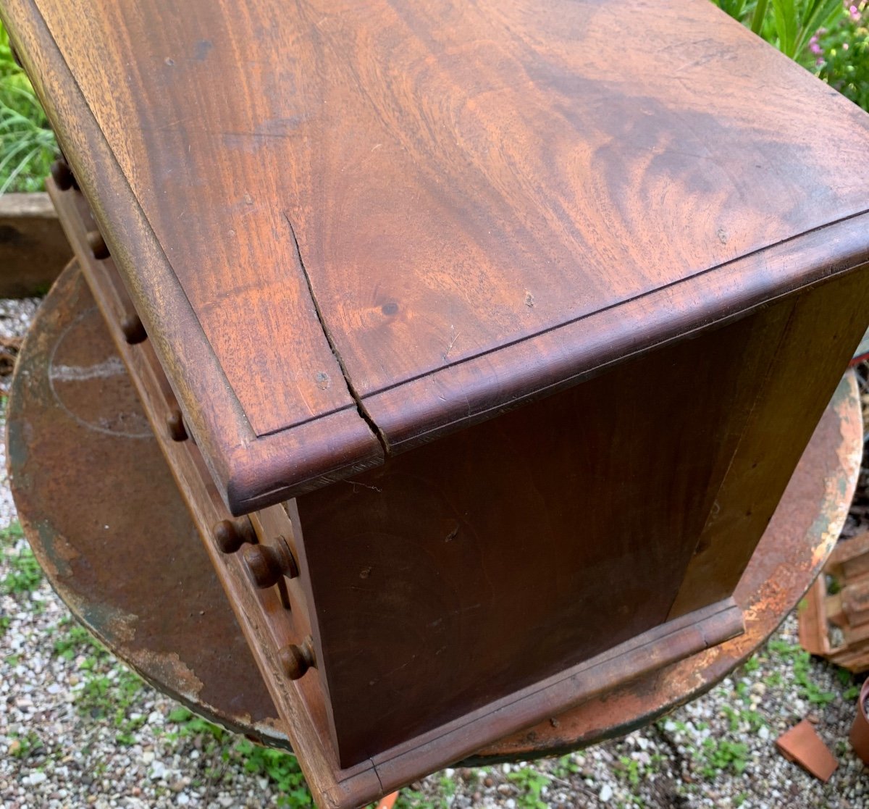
**Which is the far one, the circular rusty table top @ column 177, row 585 or the terracotta shard @ column 807, row 751?**
the terracotta shard

**Looking at this picture, how long is the circular rusty table top @ column 177, row 585?**
56.4cm

**What's the distance from my viewpoint to the cabinet side panel @ column 523, row 537?**
70.5cm

**What gripper opening do I need for the turned wooden knob @ column 269, row 563?**
2.2cm

